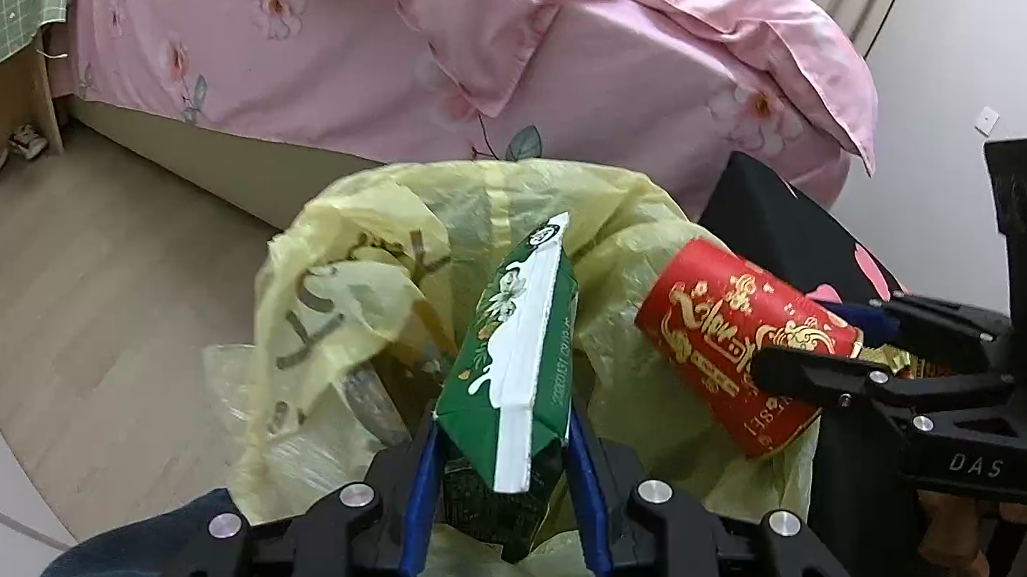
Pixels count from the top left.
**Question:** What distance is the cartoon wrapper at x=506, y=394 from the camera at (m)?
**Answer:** 0.091 m or so.

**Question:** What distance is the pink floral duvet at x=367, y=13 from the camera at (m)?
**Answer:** 0.420 m or so.

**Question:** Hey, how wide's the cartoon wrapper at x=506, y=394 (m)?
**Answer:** Just about 0.029 m.

